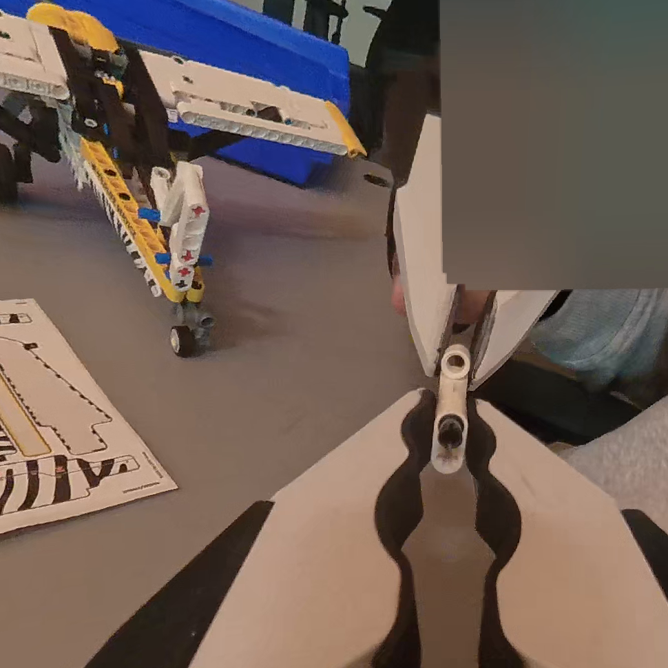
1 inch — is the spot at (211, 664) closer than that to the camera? no
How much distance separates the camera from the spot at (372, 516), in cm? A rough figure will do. 9 centimetres
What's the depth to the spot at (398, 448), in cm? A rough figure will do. 11 centimetres
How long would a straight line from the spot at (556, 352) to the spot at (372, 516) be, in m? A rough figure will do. 0.28 metres
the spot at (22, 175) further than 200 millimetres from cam yes
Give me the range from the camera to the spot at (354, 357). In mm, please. 339 millimetres
